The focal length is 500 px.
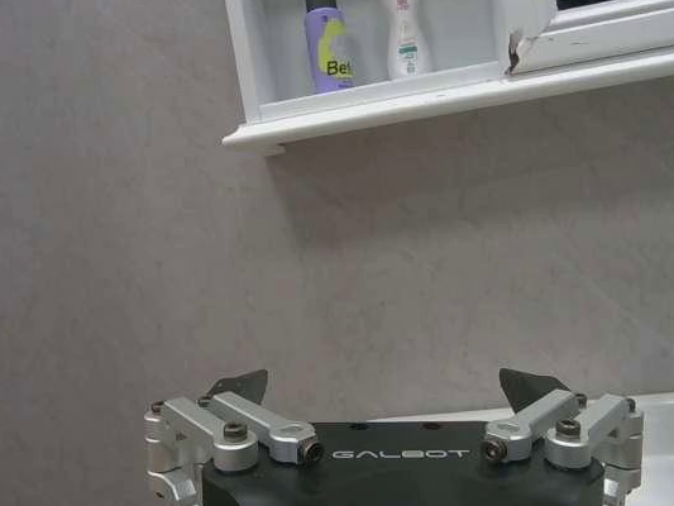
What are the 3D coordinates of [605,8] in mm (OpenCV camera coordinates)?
(250, -229, 453)

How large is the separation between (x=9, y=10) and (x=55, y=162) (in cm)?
20.6

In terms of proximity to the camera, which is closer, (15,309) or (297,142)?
(297,142)

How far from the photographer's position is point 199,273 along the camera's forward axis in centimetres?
68.0

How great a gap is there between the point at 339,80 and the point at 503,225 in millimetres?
259

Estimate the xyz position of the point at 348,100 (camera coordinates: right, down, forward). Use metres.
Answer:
(0.012, -0.157, 0.515)

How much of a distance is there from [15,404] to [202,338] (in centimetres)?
32.8

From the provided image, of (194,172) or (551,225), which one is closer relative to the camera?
(551,225)

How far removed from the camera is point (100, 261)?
0.706 m

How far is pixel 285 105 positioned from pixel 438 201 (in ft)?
0.711

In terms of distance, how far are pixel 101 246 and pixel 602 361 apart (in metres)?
0.681

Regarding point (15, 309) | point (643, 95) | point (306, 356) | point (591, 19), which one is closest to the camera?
point (591, 19)

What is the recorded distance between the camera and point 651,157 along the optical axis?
0.558 m

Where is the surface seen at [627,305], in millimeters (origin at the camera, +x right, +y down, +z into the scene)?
(354, 64, 582)

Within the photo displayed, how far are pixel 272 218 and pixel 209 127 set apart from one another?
14.4 cm

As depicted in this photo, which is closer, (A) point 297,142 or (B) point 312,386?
(A) point 297,142

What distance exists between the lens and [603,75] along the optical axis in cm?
45.3

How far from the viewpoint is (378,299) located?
0.637m

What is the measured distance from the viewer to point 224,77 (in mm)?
645

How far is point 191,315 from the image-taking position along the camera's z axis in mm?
690

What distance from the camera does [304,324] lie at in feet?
2.166

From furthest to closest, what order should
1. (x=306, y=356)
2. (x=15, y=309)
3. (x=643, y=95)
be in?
(x=15, y=309), (x=306, y=356), (x=643, y=95)

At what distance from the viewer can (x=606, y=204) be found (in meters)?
0.573
